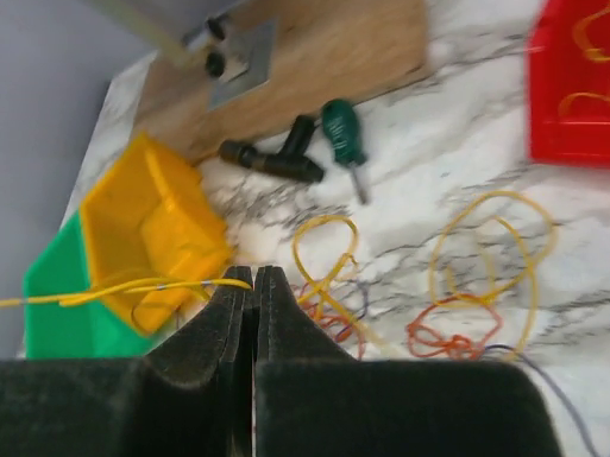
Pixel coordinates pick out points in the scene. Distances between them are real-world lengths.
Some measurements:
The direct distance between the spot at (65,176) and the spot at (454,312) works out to 73.5 centimetres.
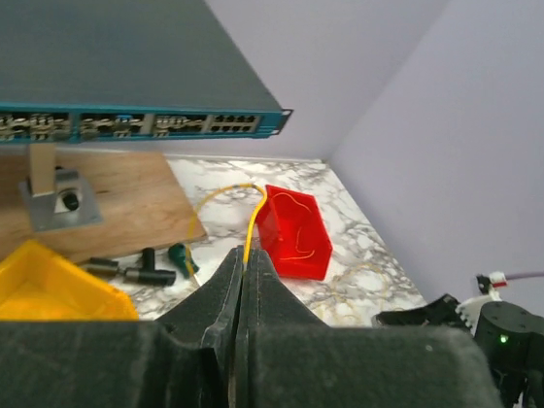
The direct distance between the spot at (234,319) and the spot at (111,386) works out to 5.3 centimetres.
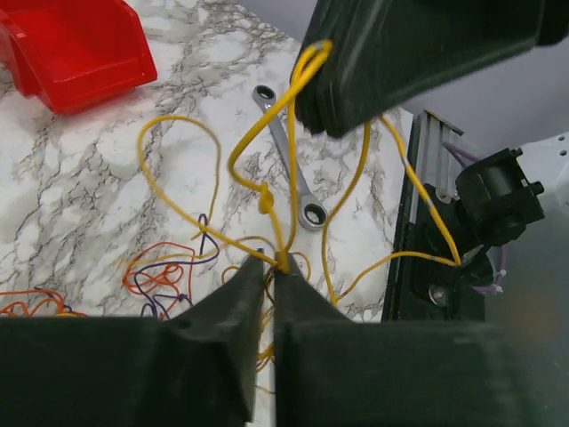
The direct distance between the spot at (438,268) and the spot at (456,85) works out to 36.1 centimetres.
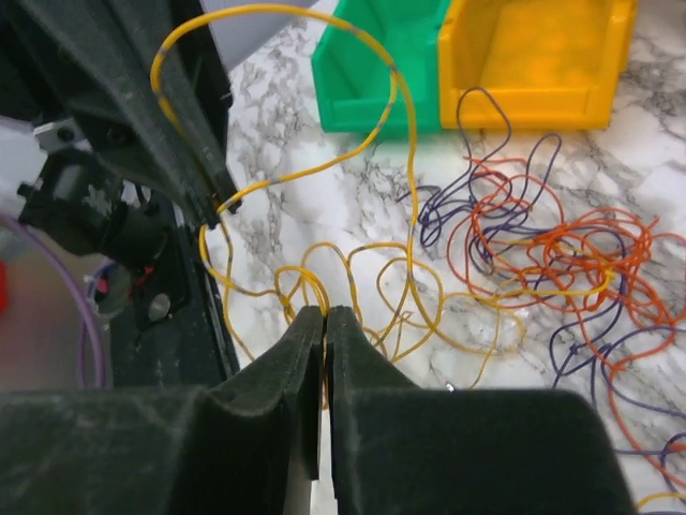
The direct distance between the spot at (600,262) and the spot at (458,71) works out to 17.9 centimetres.
